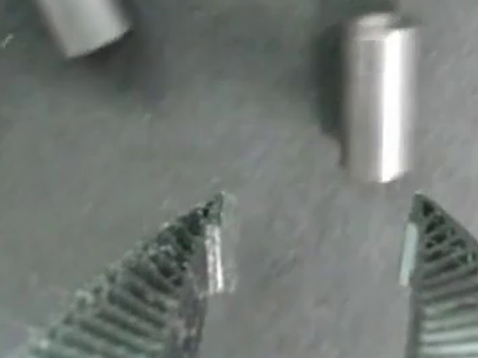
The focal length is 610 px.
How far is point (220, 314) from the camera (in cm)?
17.3
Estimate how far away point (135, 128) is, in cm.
15.4
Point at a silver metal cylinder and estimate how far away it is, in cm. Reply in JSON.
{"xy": [380, 98], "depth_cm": 13.5}
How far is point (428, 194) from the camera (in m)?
0.16
